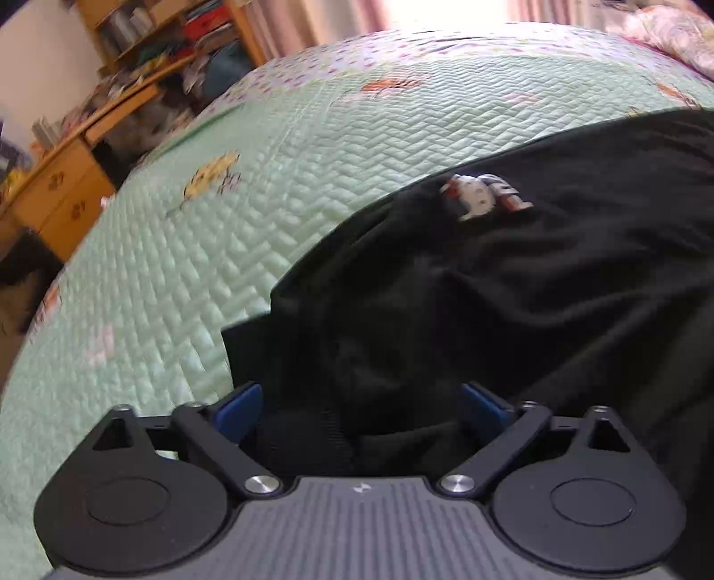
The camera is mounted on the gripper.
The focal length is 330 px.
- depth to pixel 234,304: 222 millimetres.
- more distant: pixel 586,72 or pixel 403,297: Pixel 586,72.
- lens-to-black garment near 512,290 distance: 163 millimetres.
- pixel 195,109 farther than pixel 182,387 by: 1402 millimetres.
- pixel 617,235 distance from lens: 171 millimetres.
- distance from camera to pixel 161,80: 1324 millimetres.
